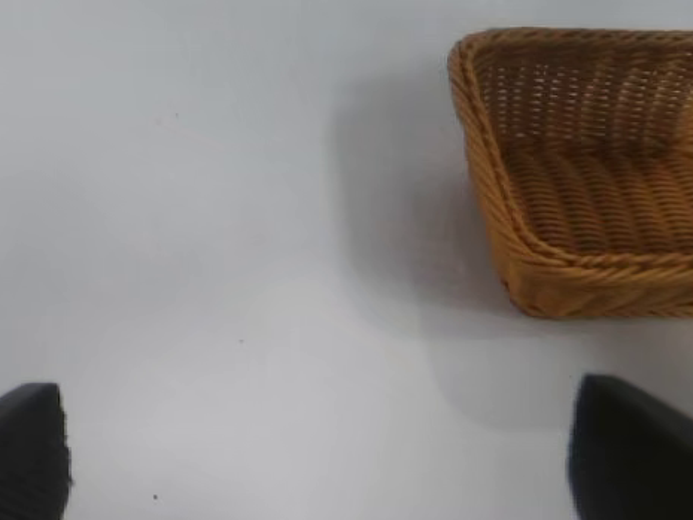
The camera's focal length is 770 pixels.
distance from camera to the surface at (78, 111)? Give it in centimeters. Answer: 53.0 cm
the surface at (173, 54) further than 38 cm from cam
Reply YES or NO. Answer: YES
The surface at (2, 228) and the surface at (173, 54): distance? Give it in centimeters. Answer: 19.6 cm
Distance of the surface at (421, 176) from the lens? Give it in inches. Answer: 20.3 in
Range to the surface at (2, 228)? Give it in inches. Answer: 18.1 in
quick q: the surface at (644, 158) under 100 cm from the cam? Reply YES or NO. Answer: YES
